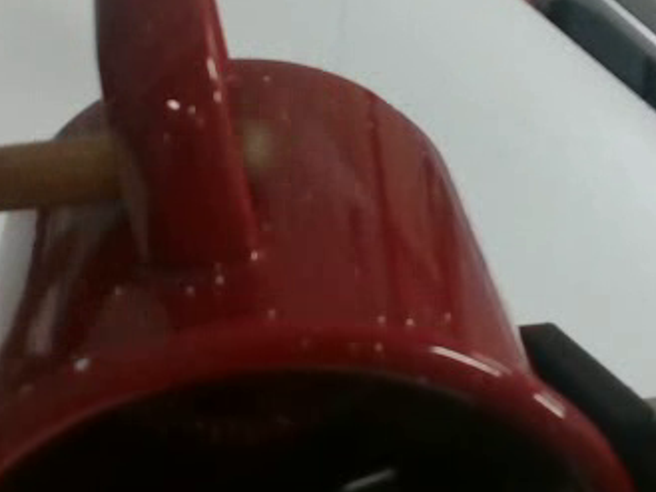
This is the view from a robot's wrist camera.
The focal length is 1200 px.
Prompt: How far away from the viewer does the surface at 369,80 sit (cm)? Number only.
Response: 59.0

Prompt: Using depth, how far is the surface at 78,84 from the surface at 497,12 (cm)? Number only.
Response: 24.4

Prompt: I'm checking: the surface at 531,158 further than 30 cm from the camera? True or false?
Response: true

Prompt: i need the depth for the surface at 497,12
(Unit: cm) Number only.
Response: 64.8

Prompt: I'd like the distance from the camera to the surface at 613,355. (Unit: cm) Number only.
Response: 57.6

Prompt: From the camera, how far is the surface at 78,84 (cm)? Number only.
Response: 52.0

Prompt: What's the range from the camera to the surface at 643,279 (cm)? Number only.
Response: 60.7

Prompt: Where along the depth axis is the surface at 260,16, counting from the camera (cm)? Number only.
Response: 57.9

